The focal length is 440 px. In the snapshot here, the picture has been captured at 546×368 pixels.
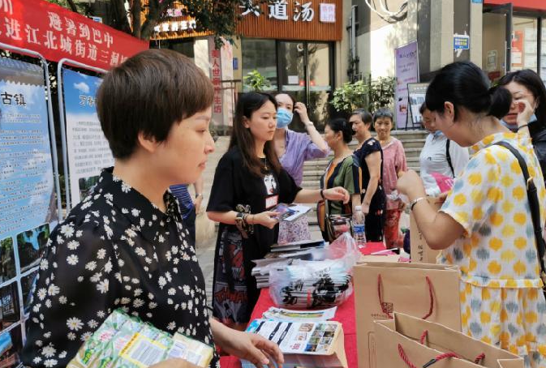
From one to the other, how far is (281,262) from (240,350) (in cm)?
86

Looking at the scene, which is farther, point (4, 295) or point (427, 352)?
point (4, 295)

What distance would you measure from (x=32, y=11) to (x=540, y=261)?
2520 mm

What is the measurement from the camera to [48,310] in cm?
81

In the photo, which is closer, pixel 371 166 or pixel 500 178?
pixel 500 178

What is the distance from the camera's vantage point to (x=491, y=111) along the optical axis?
159cm

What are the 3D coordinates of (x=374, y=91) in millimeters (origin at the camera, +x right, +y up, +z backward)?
(2879, 2634, -12353)

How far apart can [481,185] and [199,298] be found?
3.27ft

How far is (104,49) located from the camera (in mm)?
2968

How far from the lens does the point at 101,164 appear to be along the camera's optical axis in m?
2.82

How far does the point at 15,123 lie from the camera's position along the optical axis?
2.05 metres

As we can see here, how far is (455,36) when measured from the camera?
10727 mm

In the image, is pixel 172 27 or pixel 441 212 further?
pixel 172 27

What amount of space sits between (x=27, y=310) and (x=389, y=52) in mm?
12619

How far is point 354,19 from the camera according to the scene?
1390 cm

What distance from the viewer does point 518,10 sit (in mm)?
12010

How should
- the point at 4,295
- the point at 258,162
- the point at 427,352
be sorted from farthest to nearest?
the point at 258,162 → the point at 4,295 → the point at 427,352

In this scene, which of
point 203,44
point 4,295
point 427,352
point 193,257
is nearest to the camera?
point 427,352

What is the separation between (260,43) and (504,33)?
683 centimetres

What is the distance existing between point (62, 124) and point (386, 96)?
1093cm

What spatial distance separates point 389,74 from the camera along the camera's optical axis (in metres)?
13.1

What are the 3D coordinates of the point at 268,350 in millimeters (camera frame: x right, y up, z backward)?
(-15, -510, -1326)

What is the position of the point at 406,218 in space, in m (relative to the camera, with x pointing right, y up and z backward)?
(2.10, -0.54, -6.81)
